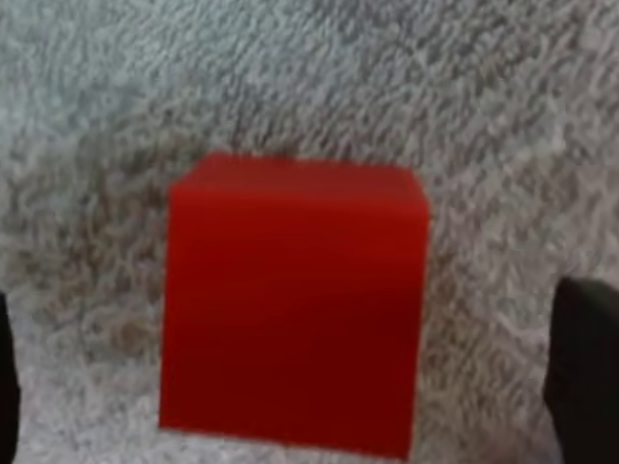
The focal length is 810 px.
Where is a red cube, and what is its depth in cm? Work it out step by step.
Position in the image: (294, 302)
Edges: (164, 292), (420, 314)
Size in pixels = sqrt((420 - 164)**2 + (314 - 292)**2) = 257 px
Real size ~ 3.8 cm
Distance = focal length * real size / size in pixels = 810 * 3.8 / 257 = 12.0 cm
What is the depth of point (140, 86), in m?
0.150
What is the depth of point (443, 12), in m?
0.147
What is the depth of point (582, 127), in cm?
14.8
